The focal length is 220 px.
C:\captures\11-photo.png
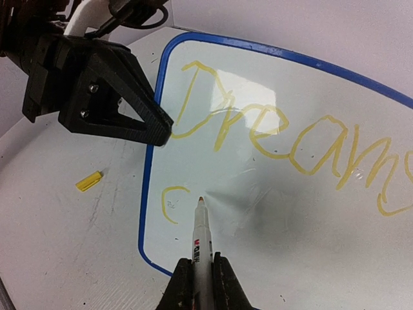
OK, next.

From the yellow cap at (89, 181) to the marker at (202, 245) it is 25 centimeters.
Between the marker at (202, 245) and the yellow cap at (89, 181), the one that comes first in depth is the marker.
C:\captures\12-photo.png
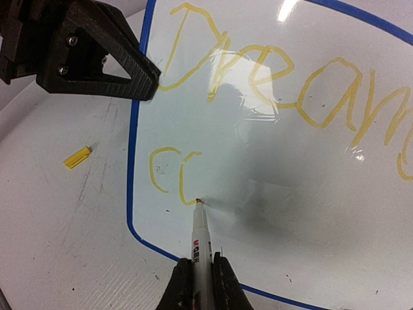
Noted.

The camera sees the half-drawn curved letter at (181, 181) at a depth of 15 centimeters.
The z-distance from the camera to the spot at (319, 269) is 14 centimeters.
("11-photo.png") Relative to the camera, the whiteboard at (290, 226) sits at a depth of 14 centimeters.
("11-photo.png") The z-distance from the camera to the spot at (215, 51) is 13 centimeters.
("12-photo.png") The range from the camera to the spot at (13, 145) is 30 centimeters.
